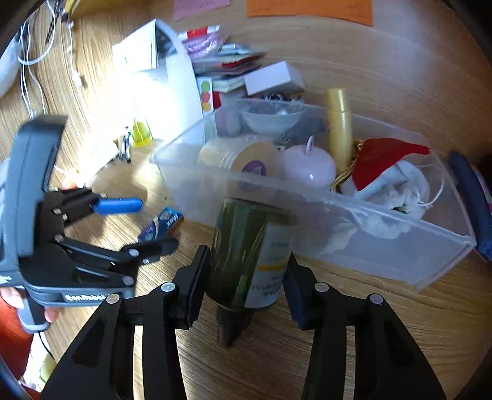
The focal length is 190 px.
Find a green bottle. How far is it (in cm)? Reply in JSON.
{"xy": [253, 236], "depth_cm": 8.2}
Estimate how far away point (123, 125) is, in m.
0.35
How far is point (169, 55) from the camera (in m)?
0.20
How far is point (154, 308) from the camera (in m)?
0.06
